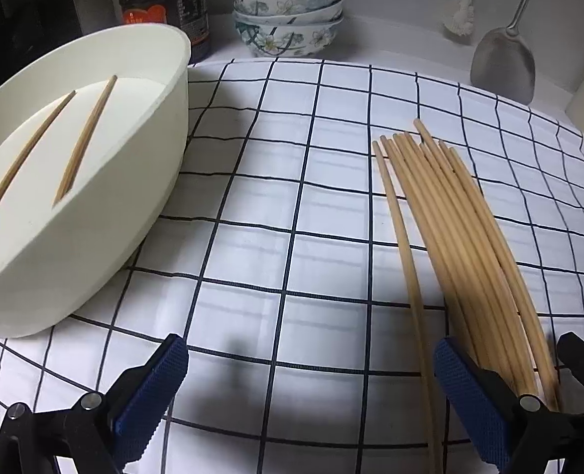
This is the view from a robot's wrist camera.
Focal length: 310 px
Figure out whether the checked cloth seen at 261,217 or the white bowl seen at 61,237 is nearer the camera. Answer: white bowl
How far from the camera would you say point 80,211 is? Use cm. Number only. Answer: 10.3
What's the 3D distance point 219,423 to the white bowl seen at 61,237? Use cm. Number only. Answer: 11.0
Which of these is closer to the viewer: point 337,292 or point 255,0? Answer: point 337,292
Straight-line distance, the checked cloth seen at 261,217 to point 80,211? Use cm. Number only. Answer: 11.0
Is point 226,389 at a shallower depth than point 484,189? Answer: Yes
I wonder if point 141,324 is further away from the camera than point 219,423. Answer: Yes
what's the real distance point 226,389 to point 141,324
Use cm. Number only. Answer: 5.9
